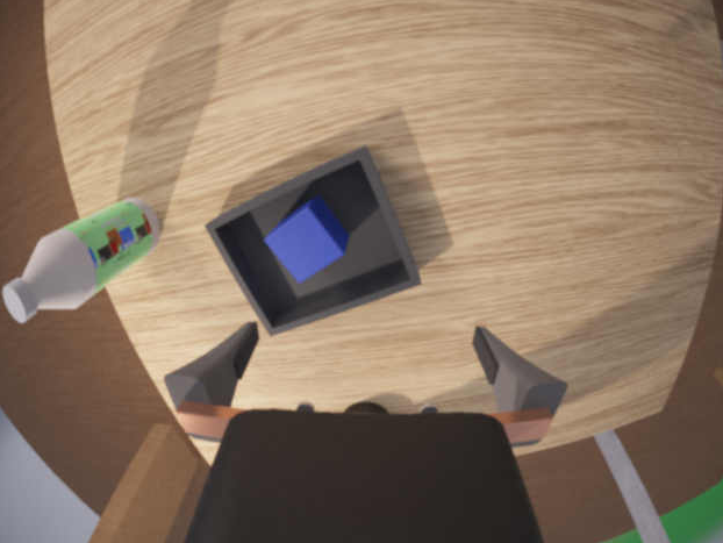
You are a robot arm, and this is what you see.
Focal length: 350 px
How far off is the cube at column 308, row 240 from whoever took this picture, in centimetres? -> 25.7 centimeters
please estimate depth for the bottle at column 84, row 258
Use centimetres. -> 20.5 centimeters
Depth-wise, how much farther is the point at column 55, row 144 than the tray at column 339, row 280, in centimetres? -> 73.8 centimeters
